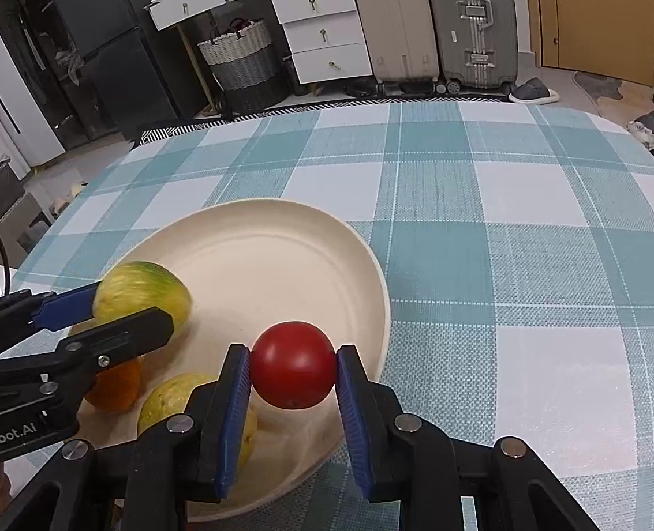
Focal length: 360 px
1. Guess how far the point at [247, 40] is from the lens. (in mm)
1356 mm
2. how far away is the point at [239, 98] from the camera in this shot
(in mm)
1592 mm
3. I'd like the distance from the camera to the point at [288, 174]. (in mm)
295 mm
4. Estimate the distance between the camera and the point at [380, 327]. (in mm)
147 mm
